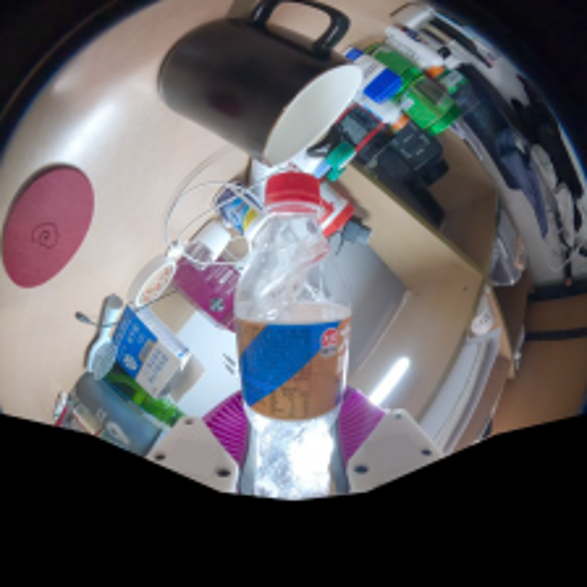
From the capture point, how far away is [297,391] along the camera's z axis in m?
0.09

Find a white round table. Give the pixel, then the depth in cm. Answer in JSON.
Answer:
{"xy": [459, 289], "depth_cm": 40.3}

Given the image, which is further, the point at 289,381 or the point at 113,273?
the point at 113,273

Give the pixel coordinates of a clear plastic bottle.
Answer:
(294, 328)

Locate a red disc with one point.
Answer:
(45, 224)

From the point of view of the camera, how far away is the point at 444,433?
229mm

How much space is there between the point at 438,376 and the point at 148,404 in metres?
0.54

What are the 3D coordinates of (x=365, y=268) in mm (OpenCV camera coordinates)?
(222, -74, 695)

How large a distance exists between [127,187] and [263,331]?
17.9 centimetres

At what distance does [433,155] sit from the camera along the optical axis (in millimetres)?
407

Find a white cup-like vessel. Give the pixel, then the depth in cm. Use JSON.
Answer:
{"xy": [326, 119], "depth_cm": 12.9}

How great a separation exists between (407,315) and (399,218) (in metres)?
0.25

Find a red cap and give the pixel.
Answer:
(300, 189)

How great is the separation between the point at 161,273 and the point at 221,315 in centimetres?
13.3

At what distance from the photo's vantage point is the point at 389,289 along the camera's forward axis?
712mm

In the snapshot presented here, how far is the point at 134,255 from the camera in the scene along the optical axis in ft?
0.77

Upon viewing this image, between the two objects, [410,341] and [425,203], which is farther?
[425,203]

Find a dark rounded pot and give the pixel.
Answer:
(224,66)

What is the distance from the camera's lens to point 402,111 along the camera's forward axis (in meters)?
0.27

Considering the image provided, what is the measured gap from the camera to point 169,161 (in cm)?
16.6

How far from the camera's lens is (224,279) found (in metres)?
0.42

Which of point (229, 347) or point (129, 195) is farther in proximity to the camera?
point (229, 347)

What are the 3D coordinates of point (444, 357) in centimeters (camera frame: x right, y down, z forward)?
(26.6, 11.7, 33.2)
